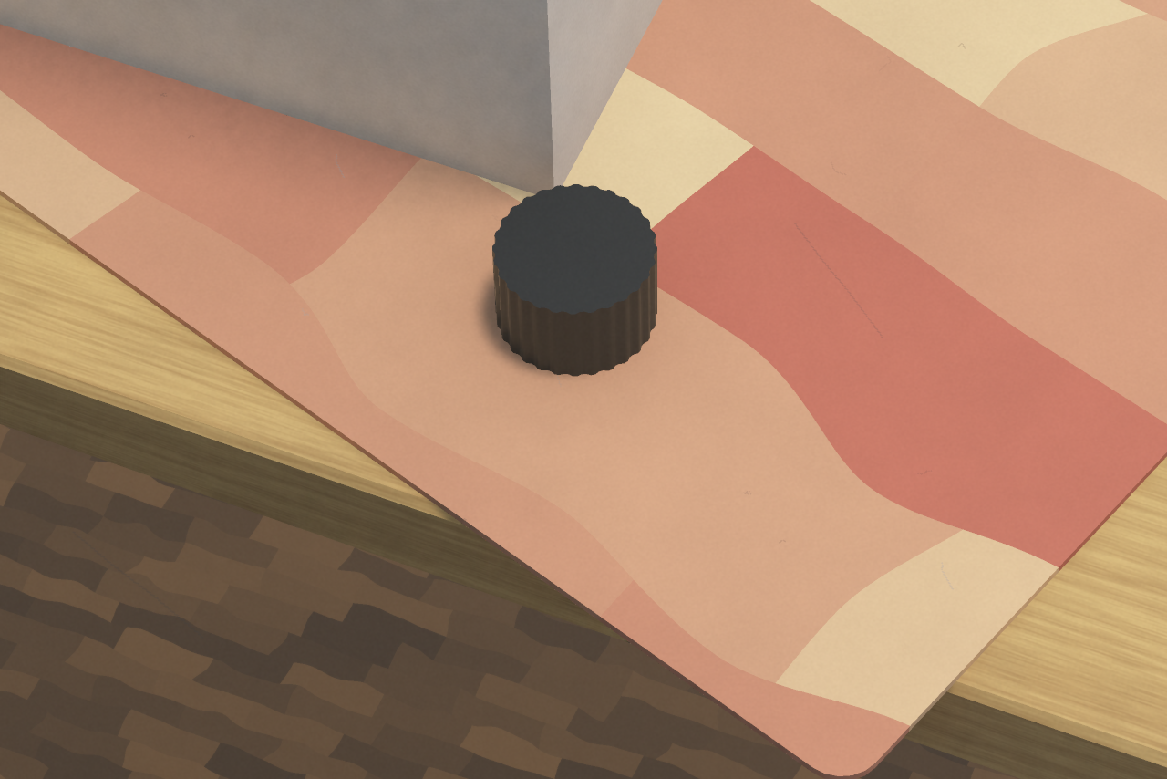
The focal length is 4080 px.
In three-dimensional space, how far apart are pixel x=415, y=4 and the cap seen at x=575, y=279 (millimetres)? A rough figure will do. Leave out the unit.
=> 70
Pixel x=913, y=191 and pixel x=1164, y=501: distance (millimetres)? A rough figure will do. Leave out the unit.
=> 99
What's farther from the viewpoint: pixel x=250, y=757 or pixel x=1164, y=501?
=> pixel x=250, y=757
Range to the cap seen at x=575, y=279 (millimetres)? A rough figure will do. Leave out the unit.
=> 888
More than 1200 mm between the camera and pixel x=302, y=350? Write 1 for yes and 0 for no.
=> 0
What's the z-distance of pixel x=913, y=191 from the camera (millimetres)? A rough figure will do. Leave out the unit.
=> 930
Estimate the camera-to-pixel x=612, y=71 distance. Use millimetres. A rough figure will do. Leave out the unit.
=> 943
